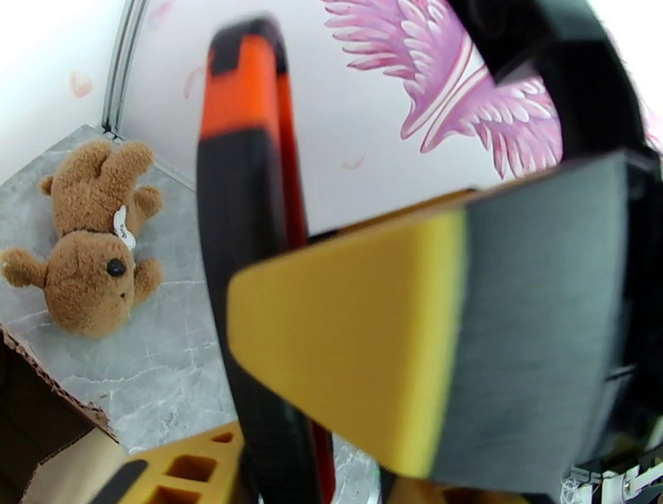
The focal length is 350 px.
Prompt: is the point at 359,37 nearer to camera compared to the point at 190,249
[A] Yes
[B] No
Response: A

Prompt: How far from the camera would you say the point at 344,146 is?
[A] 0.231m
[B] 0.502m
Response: B

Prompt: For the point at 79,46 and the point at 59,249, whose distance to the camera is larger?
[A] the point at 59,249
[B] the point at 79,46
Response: B

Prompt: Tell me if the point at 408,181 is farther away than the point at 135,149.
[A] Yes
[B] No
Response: A

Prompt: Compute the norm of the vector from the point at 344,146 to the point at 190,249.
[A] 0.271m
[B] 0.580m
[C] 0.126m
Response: A

